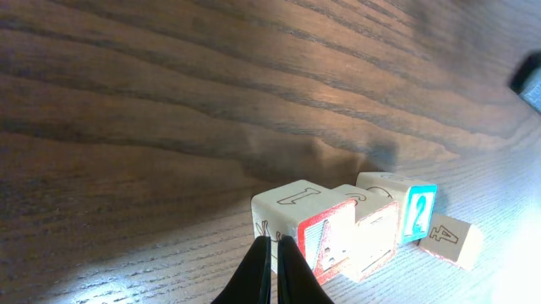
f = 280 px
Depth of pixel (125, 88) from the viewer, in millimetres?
81
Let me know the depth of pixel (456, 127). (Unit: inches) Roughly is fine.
9
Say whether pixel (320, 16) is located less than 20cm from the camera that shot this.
Yes.
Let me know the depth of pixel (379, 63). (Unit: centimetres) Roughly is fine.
15
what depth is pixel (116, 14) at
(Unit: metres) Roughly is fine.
0.08
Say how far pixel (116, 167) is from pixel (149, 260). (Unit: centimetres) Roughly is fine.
3
